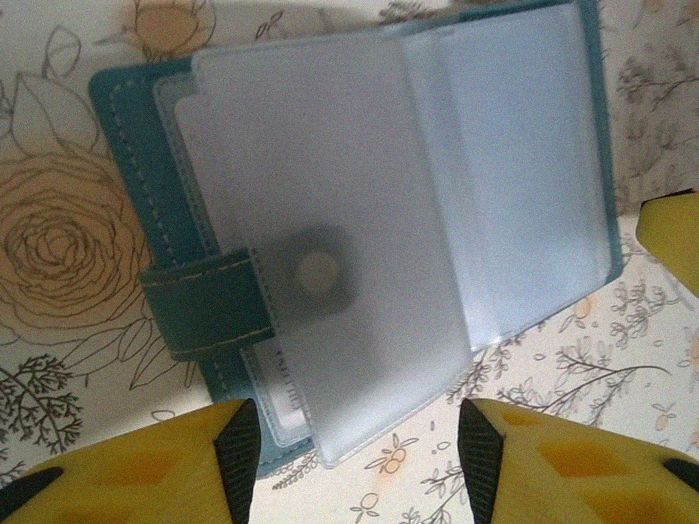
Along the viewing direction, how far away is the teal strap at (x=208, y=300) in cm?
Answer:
around 9.0 cm
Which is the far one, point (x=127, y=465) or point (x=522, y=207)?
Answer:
point (x=522, y=207)
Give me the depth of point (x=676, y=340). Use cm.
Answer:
around 19.9 cm
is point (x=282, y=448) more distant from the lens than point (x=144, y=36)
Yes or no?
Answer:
yes
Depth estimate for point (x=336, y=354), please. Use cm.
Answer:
around 10.3 cm
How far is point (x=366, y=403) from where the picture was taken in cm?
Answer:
around 11.0 cm
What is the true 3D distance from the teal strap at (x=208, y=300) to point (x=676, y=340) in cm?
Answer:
around 21.6 cm
